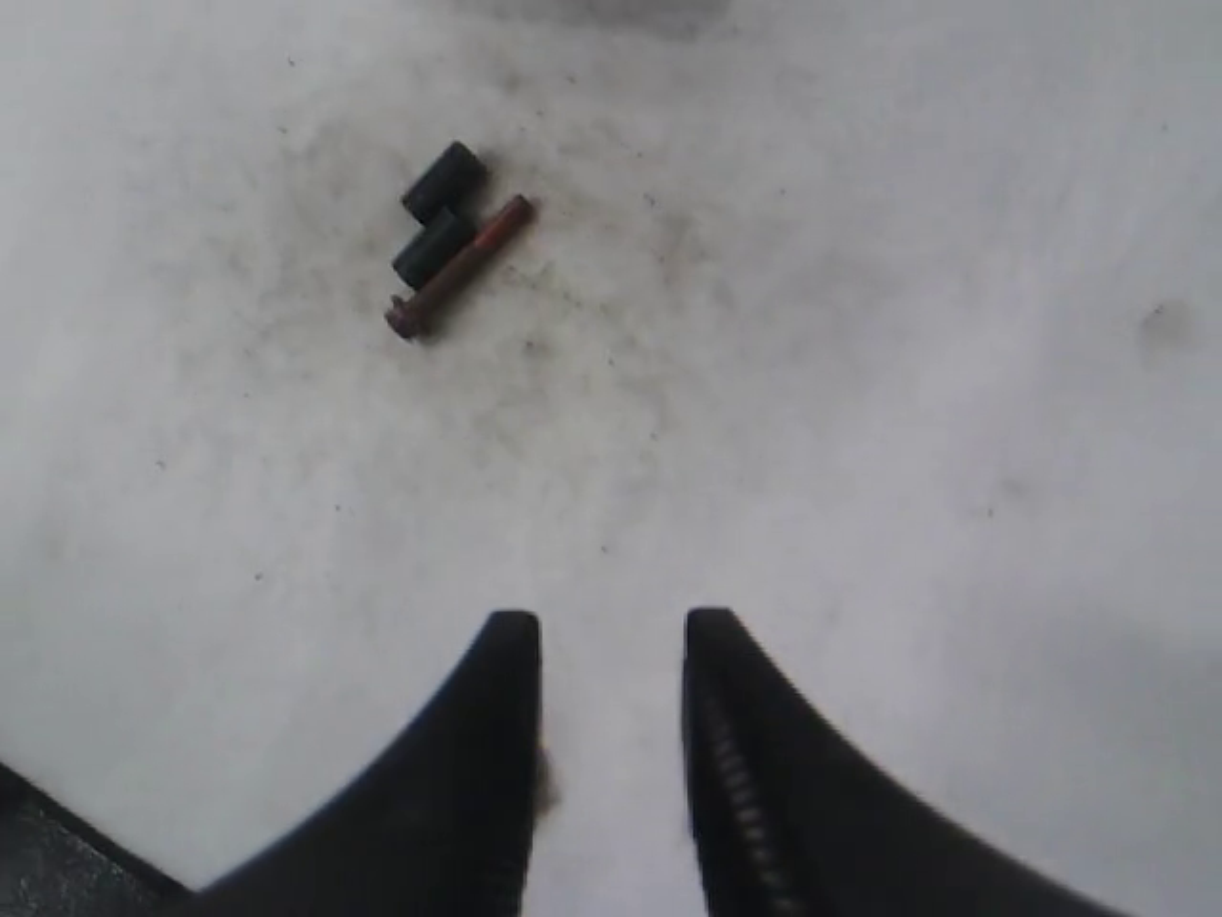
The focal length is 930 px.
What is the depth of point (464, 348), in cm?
37.9
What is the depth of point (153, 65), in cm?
48.0
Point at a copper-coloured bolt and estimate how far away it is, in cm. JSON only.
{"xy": [413, 316], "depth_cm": 37.6}
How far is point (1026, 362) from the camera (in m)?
0.296
